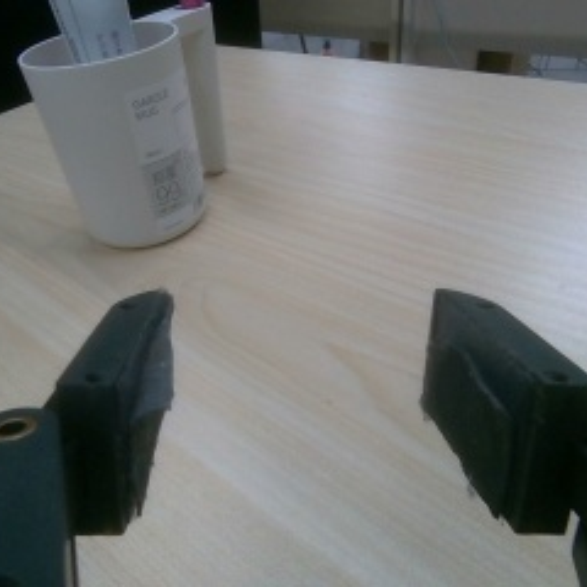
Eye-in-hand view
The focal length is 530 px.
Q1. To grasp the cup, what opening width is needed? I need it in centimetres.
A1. 6.8

